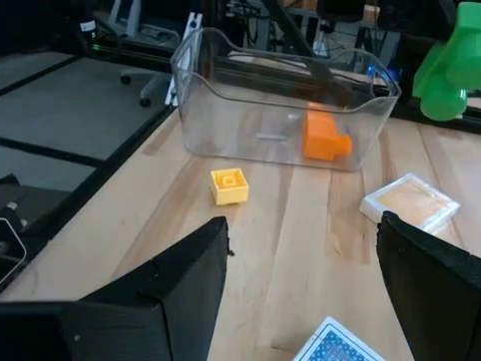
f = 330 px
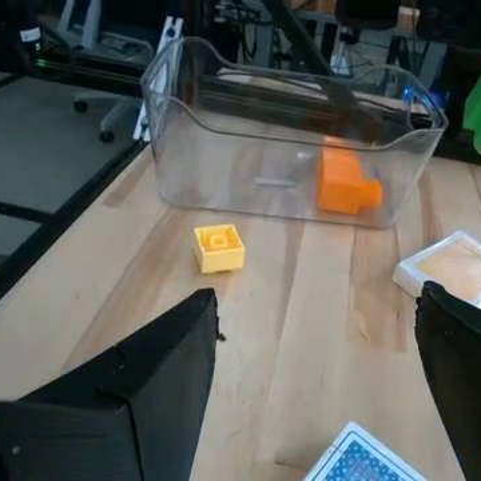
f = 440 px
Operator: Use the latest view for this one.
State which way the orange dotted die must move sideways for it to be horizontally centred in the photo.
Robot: left
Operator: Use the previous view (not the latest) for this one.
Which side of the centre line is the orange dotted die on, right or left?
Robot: right
